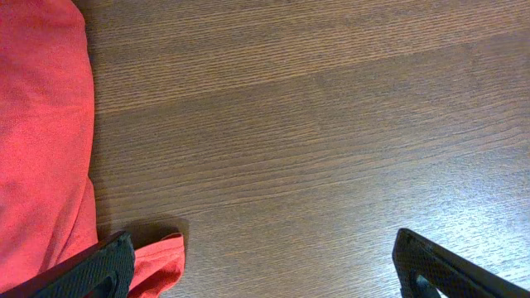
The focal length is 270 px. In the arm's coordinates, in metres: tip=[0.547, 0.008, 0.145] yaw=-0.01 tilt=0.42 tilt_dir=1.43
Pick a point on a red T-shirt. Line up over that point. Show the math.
Red T-shirt: pixel (41, 124)
Spot straight below the gripper: (255, 179)
Offset right in the picture ≈ -0.173 m
Offset up in the picture ≈ 0.047 m
Picture right, in the arm's axes = (cos(yaw), sin(yaw)) = (cos(-0.01), sin(-0.01)) = (1.000, -0.010)
Picture up, in the arm's axes = (-sin(yaw), cos(yaw)) = (0.010, 1.000)
Move = offset right * picture right + offset up * picture up = -0.173 * (1.000, -0.010) + 0.047 * (0.010, 1.000) = (-0.173, 0.049) m
Goal = tip + move = (0.547, 0.008) + (-0.173, 0.049) = (0.374, 0.057) m
Length of the move = sqrt((-0.173)^2 + 0.049^2) = 0.180 m
Lined up before moving (within 0.02 m)? 0.180 >= 0.02, so no
